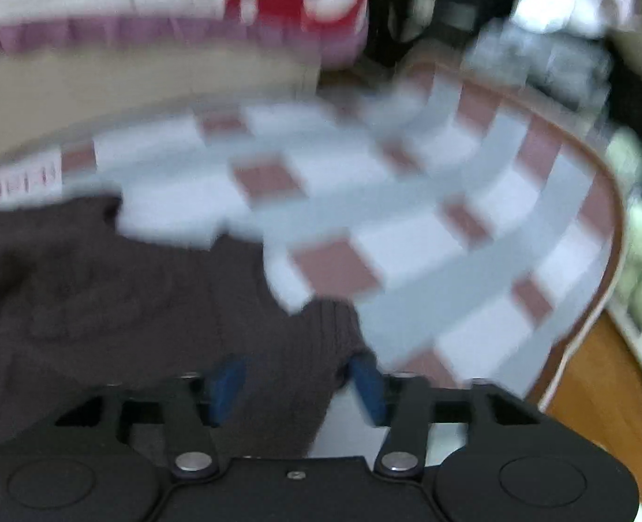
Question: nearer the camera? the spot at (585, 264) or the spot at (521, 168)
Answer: The spot at (585, 264).

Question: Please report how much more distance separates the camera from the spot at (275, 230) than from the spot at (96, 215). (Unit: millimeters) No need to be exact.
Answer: 68 mm.

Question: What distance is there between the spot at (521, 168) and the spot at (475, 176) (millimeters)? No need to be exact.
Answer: 71 mm.

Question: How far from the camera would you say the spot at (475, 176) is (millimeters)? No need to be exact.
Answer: 460 mm.

